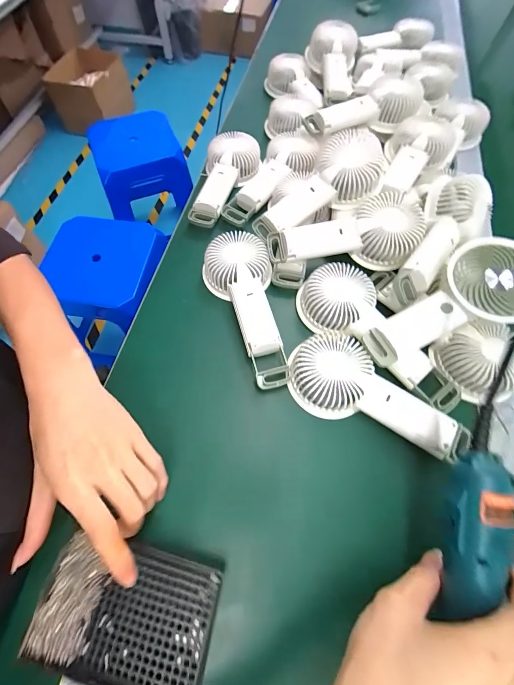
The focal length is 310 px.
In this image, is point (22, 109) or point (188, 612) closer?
point (188, 612)

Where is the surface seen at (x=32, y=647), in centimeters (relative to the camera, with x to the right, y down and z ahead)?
(-17.1, 23.1, 23.9)

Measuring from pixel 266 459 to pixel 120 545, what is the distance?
186mm

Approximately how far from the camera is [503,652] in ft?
0.60

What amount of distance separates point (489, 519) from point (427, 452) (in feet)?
0.34

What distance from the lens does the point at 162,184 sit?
139.2 cm

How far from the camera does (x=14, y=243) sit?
334mm

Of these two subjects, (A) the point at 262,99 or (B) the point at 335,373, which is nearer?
(B) the point at 335,373

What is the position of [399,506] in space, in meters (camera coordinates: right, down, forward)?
(0.139, 0.159, 0.323)

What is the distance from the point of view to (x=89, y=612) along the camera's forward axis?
0.25 m

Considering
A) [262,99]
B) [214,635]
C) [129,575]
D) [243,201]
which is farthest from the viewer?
[262,99]

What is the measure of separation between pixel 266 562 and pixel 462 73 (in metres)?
0.83

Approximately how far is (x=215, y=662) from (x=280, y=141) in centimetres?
62.1

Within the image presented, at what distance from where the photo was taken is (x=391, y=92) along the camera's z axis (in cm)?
43.3

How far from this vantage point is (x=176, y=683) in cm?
24.4

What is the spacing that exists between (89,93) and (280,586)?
86.91 inches

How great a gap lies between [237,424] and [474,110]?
1.922 ft

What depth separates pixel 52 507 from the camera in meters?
0.25

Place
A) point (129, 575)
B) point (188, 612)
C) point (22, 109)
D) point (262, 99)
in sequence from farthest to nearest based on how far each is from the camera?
point (22, 109), point (262, 99), point (188, 612), point (129, 575)

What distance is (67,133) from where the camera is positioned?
1.67 meters

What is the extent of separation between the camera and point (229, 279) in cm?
37.1

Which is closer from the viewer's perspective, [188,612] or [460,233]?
[188,612]

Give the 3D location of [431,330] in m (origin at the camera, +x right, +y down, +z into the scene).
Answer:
(0.175, -0.014, 0.322)
